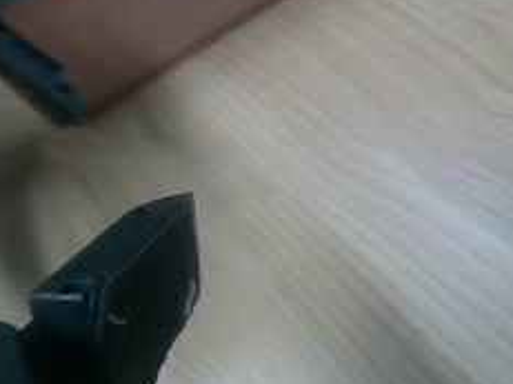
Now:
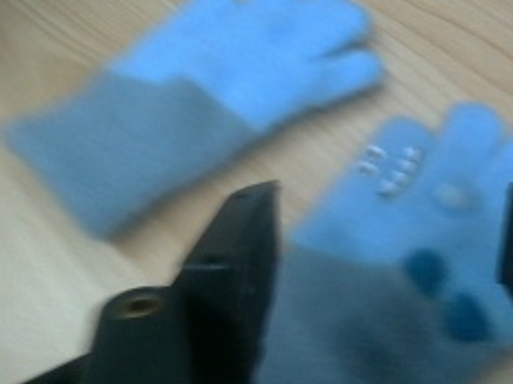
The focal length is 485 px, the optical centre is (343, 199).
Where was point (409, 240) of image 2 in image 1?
out of view
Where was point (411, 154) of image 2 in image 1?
out of view
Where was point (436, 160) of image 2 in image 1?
out of view
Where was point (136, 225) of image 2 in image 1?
out of view
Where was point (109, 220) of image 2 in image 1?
out of view
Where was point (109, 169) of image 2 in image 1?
out of view
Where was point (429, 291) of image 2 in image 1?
out of view
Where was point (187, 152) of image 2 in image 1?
out of view
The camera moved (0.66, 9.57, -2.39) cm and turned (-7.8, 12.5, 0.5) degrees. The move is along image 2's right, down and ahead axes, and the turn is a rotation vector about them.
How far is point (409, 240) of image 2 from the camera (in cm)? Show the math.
Same point in image 1: out of view, so can't triangulate
Depth ≈ 15.5 cm
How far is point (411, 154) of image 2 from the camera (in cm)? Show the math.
Same point in image 1: out of view, so can't triangulate
Depth ≈ 16.9 cm
